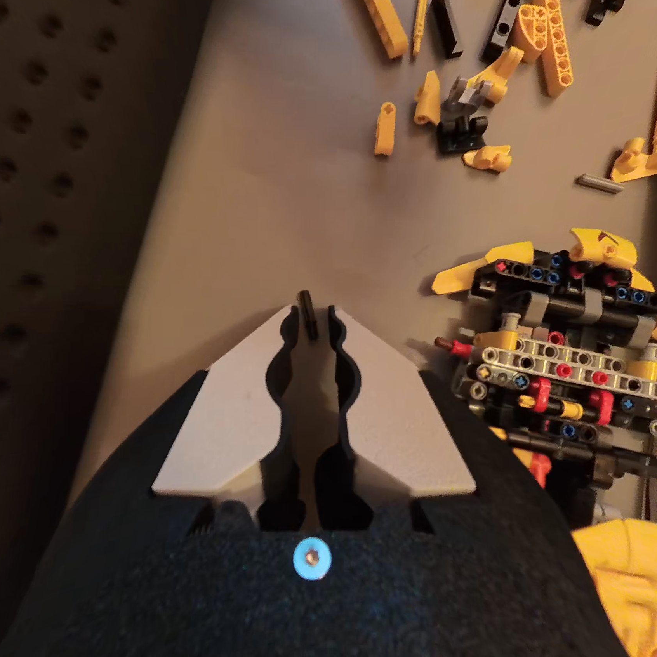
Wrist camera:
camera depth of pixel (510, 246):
15.2 centimetres
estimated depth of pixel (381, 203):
16.4 centimetres
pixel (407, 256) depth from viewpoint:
16.3 centimetres
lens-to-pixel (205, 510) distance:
5.9 centimetres
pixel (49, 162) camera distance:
12.8 centimetres
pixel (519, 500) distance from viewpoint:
6.1 centimetres
